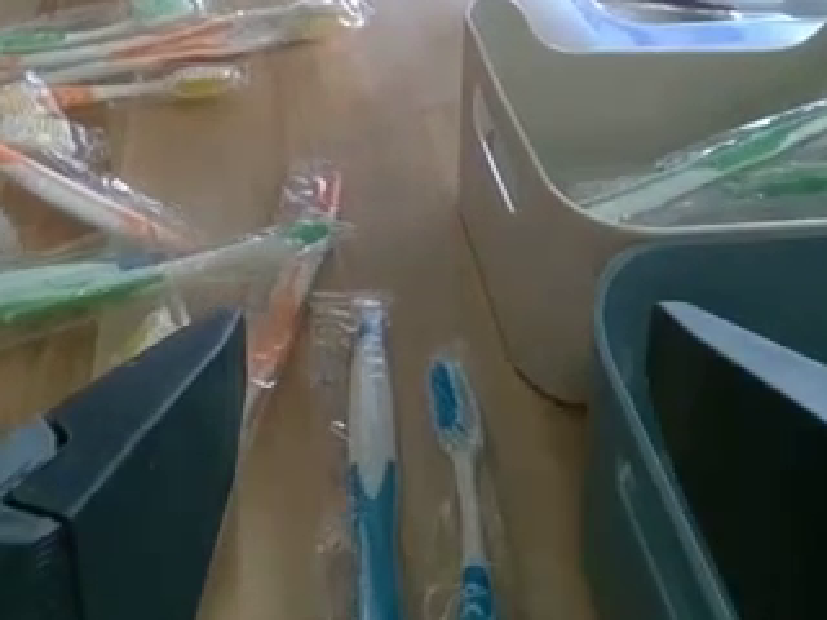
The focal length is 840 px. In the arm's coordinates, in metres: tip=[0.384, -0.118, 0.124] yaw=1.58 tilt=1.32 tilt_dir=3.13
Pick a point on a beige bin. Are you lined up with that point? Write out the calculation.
Beige bin: pixel (577, 114)
Spot straight below the gripper: below the picture
Error right in the picture ~ 0.075 m
Error up in the picture ~ 0.223 m
Picture right, in the arm's axes = (cos(yaw), sin(yaw)) = (cos(1.58), sin(1.58)) = (-0.009, 1.000)
Picture up, in the arm's axes = (-sin(yaw), cos(yaw)) = (-1.000, -0.009)
Move = error right * picture right + error up * picture up = 0.075 * (-0.009, 1.000) + 0.223 * (-1.000, -0.009) = (-0.224, 0.073) m
Goal = tip + move = (0.384, -0.118) + (-0.224, 0.073) = (0.160, -0.045) m
Length of the move = sqrt((-0.224)**2 + 0.073**2) = 0.236 m
Lined up (within 0.02 m)? 0.236 >= 0.02, so no
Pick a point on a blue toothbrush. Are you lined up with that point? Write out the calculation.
Blue toothbrush: pixel (370, 362)
Spot straight below the gripper: below the picture
Error right in the picture ~ -0.007 m
Error up in the picture ~ 0.108 m
Picture right, in the arm's axes = (cos(yaw), sin(yaw)) = (cos(1.58), sin(1.58)) = (-0.009, 1.000)
Picture up, in the arm's axes = (-sin(yaw), cos(yaw)) = (-1.000, -0.009)
Move = error right * picture right + error up * picture up = -0.007 * (-0.009, 1.000) + 0.108 * (-1.000, -0.009) = (-0.108, -0.008) m
Goal = tip + move = (0.384, -0.118) + (-0.108, -0.008) = (0.276, -0.126) m
Length of the move = sqrt((-0.108)**2 + (-0.008)**2) = 0.108 m
Lined up (within 0.02 m)? 0.108 >= 0.02, so no
